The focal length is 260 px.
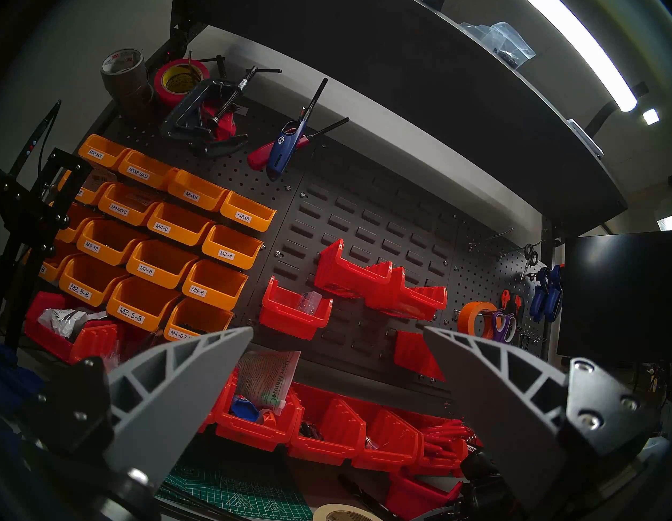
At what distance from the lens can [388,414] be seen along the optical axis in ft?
1.563

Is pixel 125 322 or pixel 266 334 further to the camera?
pixel 266 334

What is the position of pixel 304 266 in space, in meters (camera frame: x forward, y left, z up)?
(0.565, 0.068, -0.014)

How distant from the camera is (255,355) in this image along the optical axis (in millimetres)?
451

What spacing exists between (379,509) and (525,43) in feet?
3.043

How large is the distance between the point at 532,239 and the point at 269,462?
3.993 ft

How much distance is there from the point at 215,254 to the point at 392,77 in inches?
24.07

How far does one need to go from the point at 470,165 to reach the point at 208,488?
119.8cm

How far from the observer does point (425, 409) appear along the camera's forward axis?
59.9cm

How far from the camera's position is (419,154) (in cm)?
88.6

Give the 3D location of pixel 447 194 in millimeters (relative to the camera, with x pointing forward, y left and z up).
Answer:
(893, -396, 233)

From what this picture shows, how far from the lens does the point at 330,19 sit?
51.6cm

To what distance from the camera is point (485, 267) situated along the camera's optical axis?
74.3 cm

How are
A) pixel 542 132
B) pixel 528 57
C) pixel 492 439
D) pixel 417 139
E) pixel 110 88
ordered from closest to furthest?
pixel 492 439, pixel 110 88, pixel 528 57, pixel 542 132, pixel 417 139

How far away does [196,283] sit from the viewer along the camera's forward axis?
0.416m

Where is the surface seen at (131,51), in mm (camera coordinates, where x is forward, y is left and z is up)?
(381, 400, 410)

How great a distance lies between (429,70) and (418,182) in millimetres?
358

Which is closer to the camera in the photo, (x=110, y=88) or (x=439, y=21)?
(x=110, y=88)

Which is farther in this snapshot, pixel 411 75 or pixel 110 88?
pixel 411 75

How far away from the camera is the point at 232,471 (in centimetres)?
36.4

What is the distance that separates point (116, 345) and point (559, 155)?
3.621 feet

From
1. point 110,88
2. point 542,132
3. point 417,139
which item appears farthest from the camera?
point 417,139

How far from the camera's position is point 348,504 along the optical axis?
1.221ft
